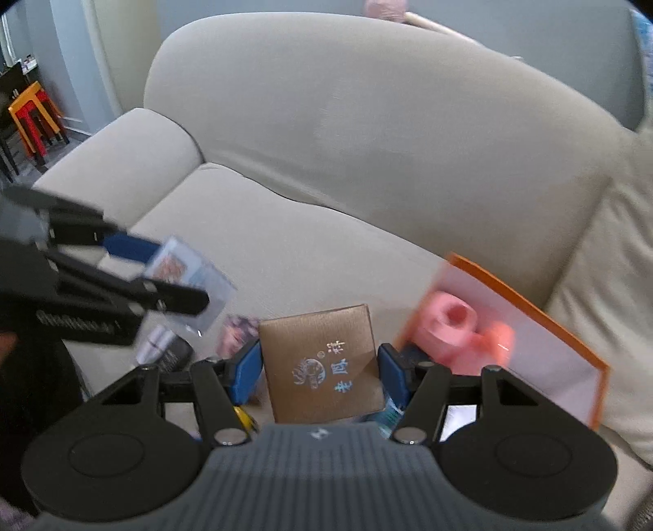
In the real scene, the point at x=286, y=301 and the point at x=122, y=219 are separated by 13.0 inches, point to point.
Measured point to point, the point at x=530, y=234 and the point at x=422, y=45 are 10.5 inches apart.
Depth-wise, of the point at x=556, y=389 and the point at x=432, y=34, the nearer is the point at x=556, y=389.
